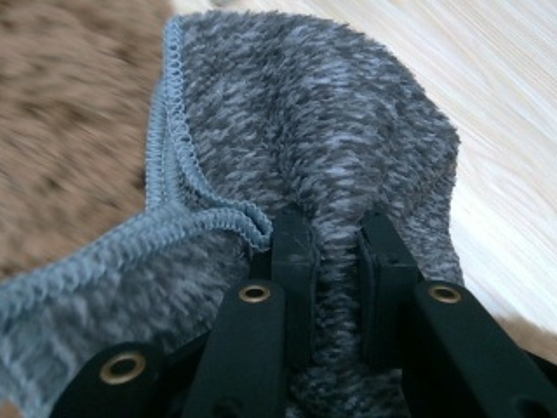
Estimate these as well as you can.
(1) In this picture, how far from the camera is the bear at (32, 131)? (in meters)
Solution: 0.23 meters
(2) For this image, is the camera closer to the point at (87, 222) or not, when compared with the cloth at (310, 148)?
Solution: no
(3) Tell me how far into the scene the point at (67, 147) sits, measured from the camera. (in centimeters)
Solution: 23 centimeters
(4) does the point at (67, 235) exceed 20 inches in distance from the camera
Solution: no
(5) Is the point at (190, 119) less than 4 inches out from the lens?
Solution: no
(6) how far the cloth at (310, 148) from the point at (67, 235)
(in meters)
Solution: 0.16 meters
